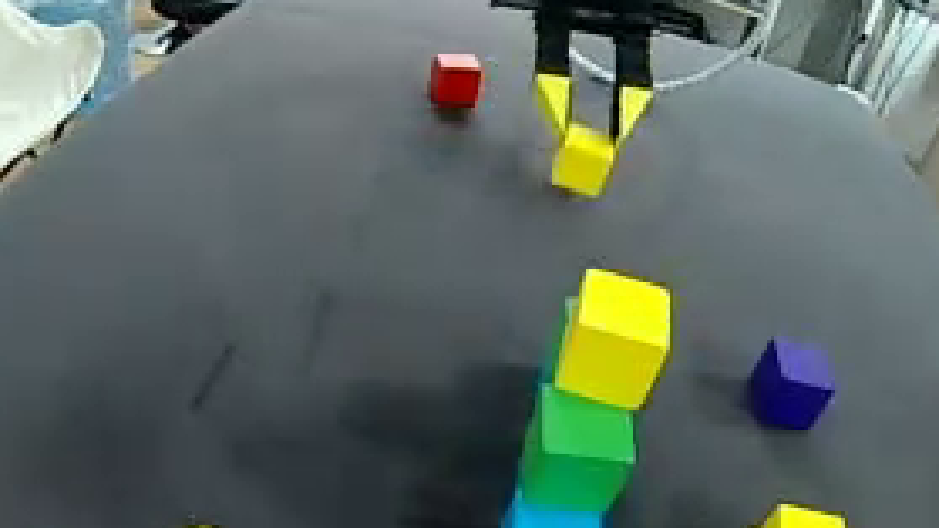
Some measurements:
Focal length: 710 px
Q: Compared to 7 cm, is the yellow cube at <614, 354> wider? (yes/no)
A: no
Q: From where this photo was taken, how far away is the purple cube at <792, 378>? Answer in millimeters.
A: about 305 mm
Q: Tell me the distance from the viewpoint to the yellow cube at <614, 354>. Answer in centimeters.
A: about 21.9 cm
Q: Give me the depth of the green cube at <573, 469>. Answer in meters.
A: about 0.218 m
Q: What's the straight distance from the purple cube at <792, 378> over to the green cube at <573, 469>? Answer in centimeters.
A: about 14.6 cm
